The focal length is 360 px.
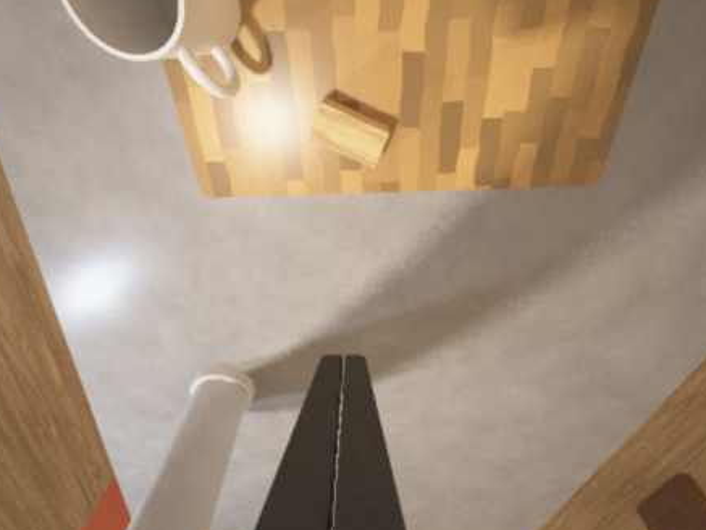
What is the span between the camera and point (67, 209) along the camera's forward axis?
0.41 metres

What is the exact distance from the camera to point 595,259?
0.42 meters

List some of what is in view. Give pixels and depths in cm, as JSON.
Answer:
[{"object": "mug", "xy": [147, 10], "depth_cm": 28.9}, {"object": "block", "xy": [349, 133], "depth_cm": 32.1}]

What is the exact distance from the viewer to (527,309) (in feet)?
1.52

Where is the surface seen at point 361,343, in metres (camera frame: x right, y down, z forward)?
(0.011, 0.111, 0.503)

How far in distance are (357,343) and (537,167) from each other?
12.30 inches

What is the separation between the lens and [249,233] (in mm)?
415

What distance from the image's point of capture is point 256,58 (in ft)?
1.06

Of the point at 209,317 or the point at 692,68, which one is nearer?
the point at 692,68

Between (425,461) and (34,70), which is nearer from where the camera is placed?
(34,70)

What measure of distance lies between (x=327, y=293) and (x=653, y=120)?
388 mm

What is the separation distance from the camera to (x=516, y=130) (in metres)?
0.35

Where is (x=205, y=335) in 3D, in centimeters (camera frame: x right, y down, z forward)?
(-20.3, 9.8, 50.1)

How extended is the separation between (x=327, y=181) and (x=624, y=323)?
0.44 m

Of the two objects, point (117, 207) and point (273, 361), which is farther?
point (273, 361)

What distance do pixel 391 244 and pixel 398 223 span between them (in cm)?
2.8

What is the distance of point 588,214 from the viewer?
0.39 metres

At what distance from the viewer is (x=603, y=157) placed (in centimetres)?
35.8
